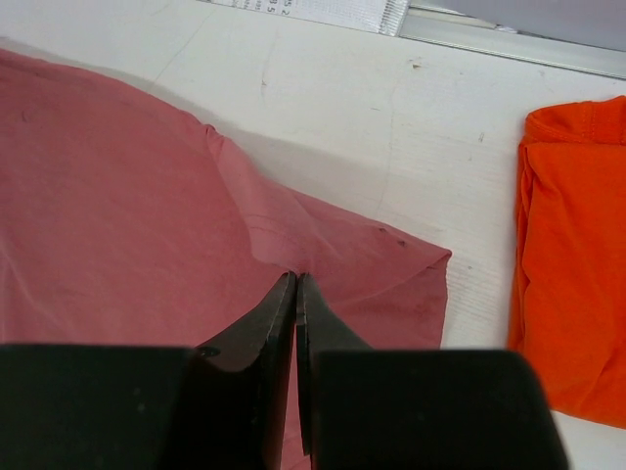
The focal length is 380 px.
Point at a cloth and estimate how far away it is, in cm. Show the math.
Location: (568, 313)
Endpoints: (567, 104), (567, 412)
Size in pixels = 412 - 104 = 308 px
Actual size ≈ 21.6 cm
Depth = focal length × actual size / size in pixels = 380 × 21.6 / 308 = 26.6 cm
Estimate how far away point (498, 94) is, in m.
0.30
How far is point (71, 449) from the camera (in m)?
0.03
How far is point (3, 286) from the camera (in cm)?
38.7
